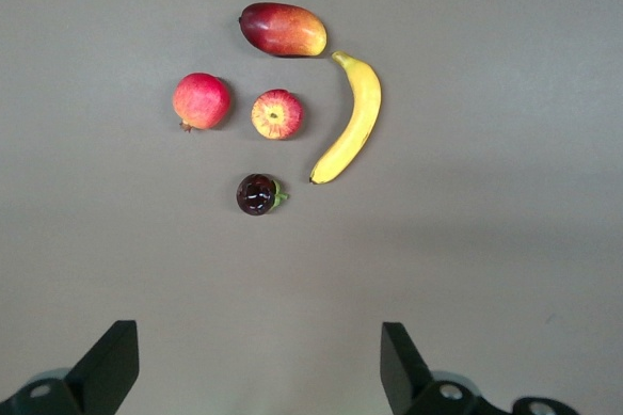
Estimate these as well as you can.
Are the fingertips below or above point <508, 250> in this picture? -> below
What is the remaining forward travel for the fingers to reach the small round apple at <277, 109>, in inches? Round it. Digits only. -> 16
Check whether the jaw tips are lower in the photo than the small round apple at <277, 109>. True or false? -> true
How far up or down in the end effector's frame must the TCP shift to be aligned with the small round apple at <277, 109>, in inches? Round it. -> up 5
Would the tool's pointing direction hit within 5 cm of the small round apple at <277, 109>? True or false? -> false
